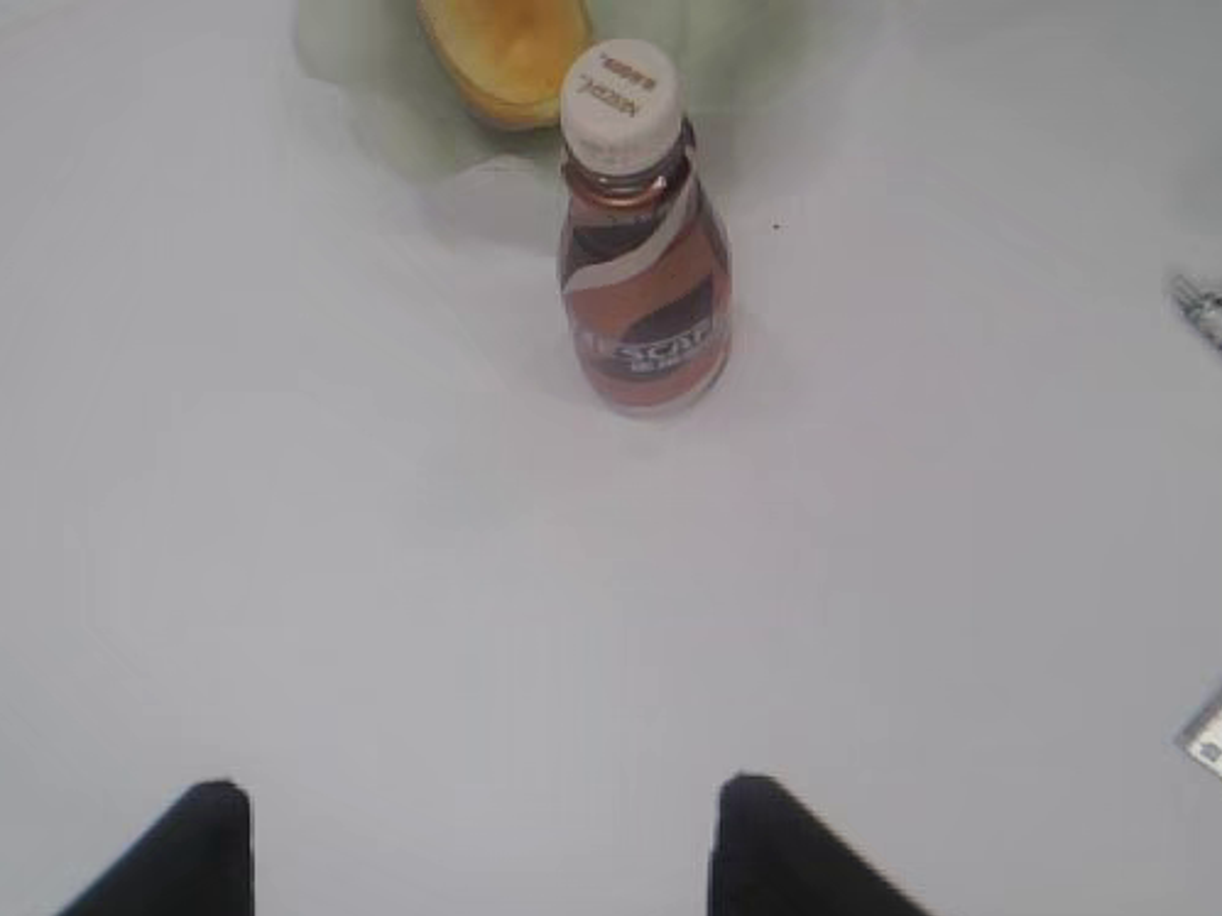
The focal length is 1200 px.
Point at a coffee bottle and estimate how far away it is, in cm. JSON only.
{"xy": [642, 251], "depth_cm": 35.9}
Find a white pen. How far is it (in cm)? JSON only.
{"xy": [1198, 312], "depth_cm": 42.8}
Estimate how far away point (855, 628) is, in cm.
42.8
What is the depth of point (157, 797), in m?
0.469
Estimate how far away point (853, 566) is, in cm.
43.3
